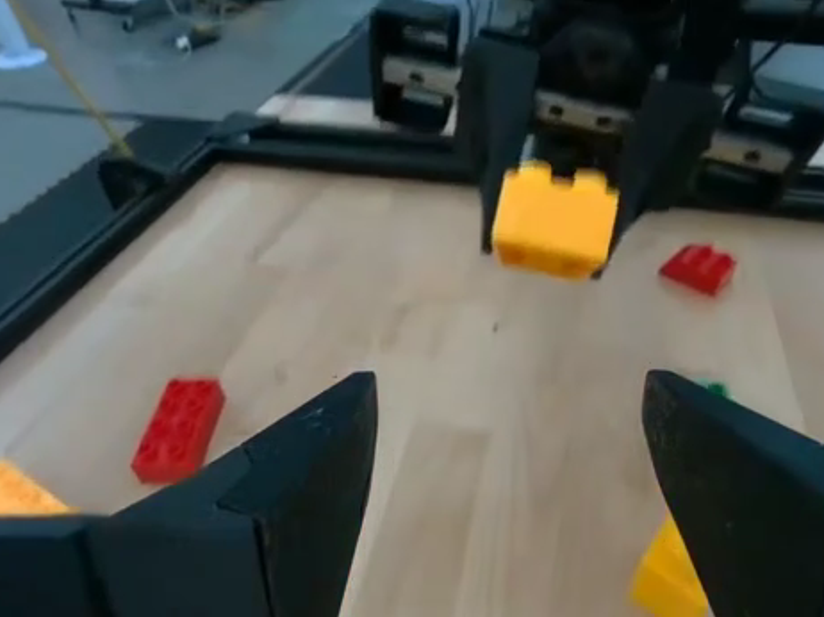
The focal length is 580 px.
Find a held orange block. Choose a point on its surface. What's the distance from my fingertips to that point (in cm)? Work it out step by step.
Where the fingertips would meet: at (509, 405), depth ≈ 11.0 cm
Held orange block: at (553, 220), depth ≈ 17.4 cm
Ahead = object depth - fingertip depth = 17.4 - 11.0 = 6.4 cm
Right of the fingertips ≈ 1.9 cm
Down from the fingertips ≈ -4.4 cm
Total distance = √(ahead² + right² + down²) = √(6.4² + 1.9² + (-4.4)²) = 8.0 cm
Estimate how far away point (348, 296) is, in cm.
45.5
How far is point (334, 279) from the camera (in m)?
0.472
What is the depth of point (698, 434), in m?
0.085
